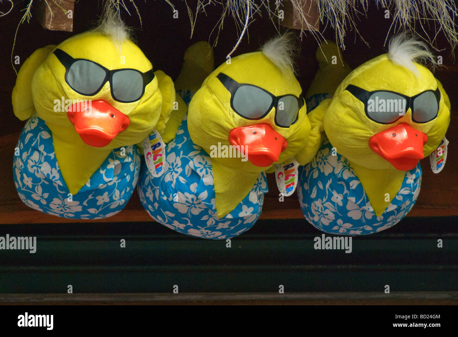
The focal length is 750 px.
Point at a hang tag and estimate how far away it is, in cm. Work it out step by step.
Location: (155, 153)
Endpoints: (152, 130), (158, 176)
Apparent span = √((158 − 152)² + (176 − 130)²) = 46 px
Physical span ≈ 7.1 cm
Depth = focal length × physical span / apparent span = 750 × 7.1 / 46 = 115.8 cm
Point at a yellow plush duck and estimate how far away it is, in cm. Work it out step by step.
Location: (86, 122)
Endpoints: (56, 214), (118, 18)
Apparent span = √((118 − 56)² + (214 − 18)²) = 206 px
Physical span ≈ 29.5 cm
Depth = focal length × physical span / apparent span = 750 × 29.5 / 206 = 107.4 cm
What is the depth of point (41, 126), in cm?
110.9
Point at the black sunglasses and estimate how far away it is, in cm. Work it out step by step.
Location: (100, 75)
Endpoints: (54, 53), (144, 87)
Apparent span = √((144 − 54)² + (87 − 53)²) = 96 px
Physical span ≈ 13.5 cm
Depth = focal length × physical span / apparent span = 750 × 13.5 / 96 = 105.5 cm
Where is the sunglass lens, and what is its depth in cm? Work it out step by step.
Location: (386, 106)
Endpoints: (367, 106), (406, 106)
Apparent span = 406 − 367 = 39 px
Physical span ≈ 5.6 cm
Depth = focal length × physical span / apparent span = 750 × 5.6 / 39 = 107.7 cm
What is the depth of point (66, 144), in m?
1.10
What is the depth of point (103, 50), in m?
1.05
